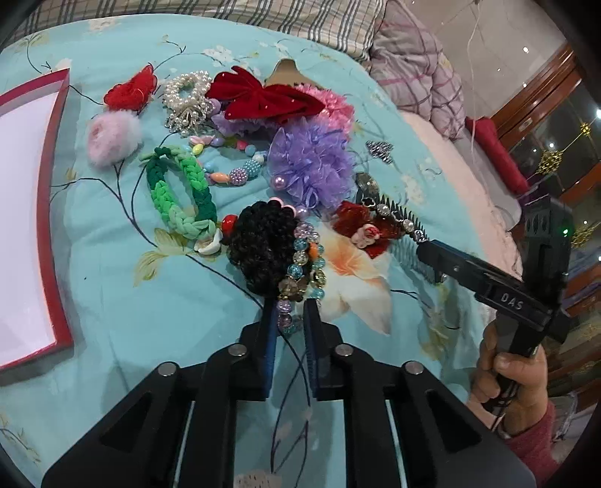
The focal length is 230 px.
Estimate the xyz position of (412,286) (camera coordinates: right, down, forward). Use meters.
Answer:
(0.107, 0.035, 0.178)

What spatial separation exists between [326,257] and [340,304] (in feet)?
0.124

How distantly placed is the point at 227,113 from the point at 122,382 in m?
0.193

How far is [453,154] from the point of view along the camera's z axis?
0.749 m

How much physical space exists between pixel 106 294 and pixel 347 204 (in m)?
0.187

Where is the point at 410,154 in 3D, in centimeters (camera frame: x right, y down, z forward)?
(20.8, -15.8, 33.7)

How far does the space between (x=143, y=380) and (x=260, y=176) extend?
154 millimetres

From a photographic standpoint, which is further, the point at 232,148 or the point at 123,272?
the point at 232,148

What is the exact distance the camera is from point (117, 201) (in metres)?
0.125

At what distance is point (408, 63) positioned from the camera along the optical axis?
466 millimetres

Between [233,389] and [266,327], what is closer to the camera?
[233,389]

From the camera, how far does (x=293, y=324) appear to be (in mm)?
124

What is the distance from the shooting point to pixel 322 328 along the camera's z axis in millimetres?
94

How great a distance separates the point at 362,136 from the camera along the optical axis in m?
0.279

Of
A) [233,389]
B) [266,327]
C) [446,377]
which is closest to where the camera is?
[233,389]

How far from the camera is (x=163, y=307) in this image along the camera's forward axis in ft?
0.366

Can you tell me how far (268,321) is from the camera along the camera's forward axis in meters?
0.098
